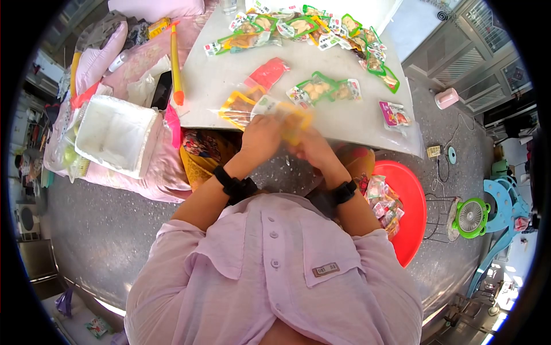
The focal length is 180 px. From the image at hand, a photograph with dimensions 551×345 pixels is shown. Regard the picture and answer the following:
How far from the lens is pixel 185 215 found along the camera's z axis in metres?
0.287

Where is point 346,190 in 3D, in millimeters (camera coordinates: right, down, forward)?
(145, 37, 342)

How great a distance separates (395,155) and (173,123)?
1160 mm

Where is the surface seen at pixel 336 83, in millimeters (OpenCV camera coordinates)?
(162, -240, 410)

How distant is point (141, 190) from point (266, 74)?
525 mm

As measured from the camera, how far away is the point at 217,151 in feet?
1.666

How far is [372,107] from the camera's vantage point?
0.435m

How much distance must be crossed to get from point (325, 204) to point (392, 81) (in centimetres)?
49.4

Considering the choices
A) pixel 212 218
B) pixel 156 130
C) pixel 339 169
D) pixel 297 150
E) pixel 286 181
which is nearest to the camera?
pixel 212 218

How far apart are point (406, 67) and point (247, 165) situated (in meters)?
1.585

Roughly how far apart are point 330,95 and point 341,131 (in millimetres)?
103

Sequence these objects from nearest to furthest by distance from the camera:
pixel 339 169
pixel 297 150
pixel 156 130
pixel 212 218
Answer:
1. pixel 212 218
2. pixel 339 169
3. pixel 297 150
4. pixel 156 130

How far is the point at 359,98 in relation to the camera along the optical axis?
43.7cm

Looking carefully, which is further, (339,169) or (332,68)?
(332,68)

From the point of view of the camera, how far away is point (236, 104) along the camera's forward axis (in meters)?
0.412

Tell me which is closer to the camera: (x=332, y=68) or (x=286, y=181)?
(x=332, y=68)

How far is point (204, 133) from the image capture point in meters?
0.483

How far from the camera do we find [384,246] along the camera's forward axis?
0.864ft

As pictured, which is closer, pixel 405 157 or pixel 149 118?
pixel 149 118

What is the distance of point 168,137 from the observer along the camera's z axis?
45.5cm

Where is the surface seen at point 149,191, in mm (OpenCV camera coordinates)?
(-398, 60, 446)

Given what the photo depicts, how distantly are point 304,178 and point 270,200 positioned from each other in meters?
0.575

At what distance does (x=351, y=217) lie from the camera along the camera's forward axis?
0.342m
